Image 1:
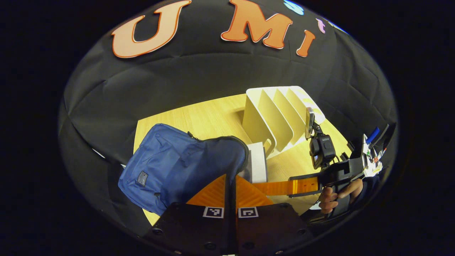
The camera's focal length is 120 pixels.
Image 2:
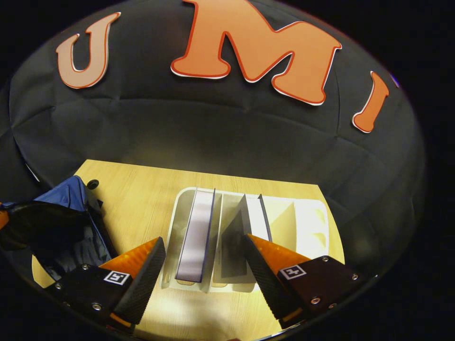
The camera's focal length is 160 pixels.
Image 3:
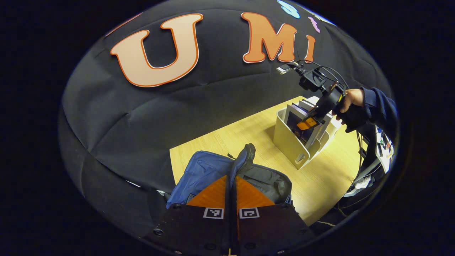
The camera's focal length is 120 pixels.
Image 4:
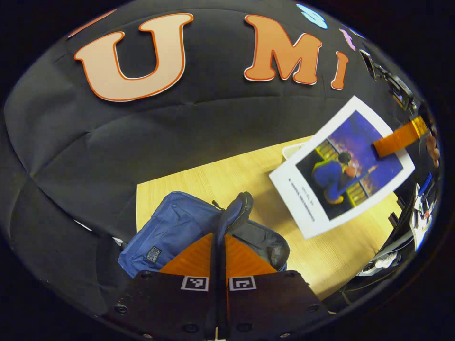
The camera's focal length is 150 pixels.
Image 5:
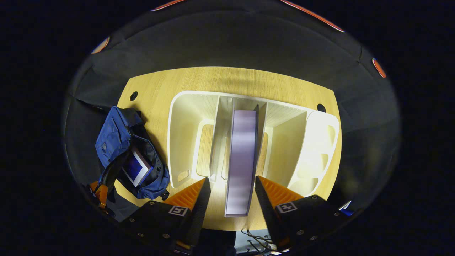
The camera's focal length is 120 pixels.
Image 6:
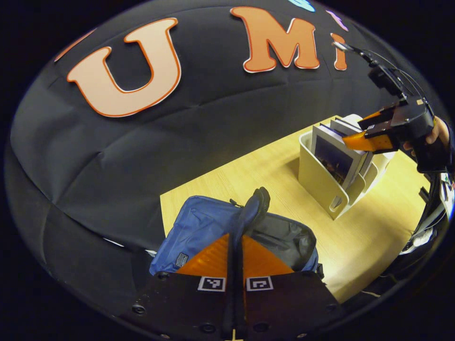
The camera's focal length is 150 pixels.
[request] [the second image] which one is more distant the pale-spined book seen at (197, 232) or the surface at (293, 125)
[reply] surface at (293, 125)
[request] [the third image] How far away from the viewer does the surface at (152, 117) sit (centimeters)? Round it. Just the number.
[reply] 40
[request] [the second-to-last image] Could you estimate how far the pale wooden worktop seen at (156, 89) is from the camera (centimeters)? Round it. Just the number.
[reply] 38
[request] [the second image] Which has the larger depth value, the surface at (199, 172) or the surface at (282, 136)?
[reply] surface at (199, 172)
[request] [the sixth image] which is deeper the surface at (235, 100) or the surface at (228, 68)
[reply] surface at (235, 100)
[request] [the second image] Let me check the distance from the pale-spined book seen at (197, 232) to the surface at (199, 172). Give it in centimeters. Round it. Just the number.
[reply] 40
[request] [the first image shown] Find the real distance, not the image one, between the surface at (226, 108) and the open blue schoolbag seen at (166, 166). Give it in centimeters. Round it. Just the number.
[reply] 45
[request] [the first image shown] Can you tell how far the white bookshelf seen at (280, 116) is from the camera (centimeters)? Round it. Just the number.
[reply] 37
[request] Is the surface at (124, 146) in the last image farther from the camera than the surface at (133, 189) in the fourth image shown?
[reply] no
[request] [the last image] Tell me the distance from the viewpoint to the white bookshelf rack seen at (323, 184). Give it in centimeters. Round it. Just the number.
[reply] 37
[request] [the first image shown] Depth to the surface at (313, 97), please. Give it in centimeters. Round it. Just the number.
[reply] 103
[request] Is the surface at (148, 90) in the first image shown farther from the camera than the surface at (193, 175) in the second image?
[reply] no
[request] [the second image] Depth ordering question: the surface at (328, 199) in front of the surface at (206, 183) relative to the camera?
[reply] no
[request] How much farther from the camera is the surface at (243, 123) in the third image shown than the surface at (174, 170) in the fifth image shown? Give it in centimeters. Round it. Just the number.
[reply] 45
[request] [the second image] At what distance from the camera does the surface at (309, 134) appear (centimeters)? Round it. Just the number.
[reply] 38
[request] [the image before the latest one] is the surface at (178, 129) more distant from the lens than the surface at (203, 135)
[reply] no
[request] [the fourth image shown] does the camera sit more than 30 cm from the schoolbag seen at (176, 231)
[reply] yes
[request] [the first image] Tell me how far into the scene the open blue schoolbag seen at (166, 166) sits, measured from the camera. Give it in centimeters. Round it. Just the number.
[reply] 25
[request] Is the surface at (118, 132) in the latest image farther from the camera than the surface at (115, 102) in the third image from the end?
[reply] yes
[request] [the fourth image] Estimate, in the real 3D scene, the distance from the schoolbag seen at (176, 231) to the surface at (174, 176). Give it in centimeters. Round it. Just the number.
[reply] 28
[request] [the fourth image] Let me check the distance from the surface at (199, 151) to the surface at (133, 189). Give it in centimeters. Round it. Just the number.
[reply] 34
